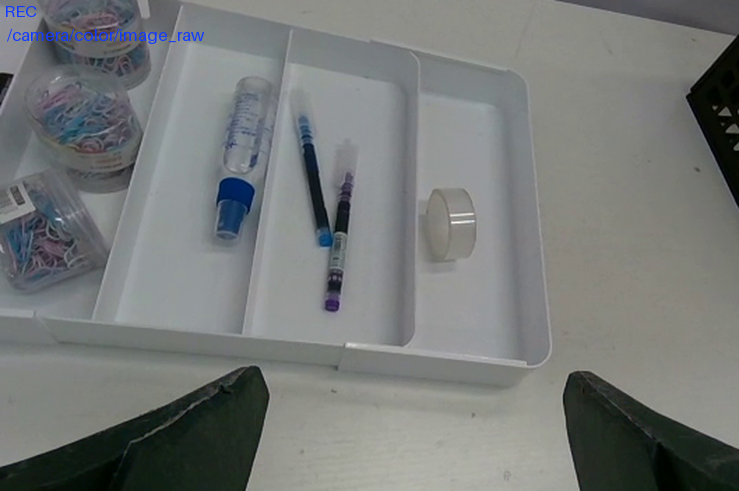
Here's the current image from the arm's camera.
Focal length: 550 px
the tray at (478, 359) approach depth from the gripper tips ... 11.6 cm.
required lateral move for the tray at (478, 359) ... Right.
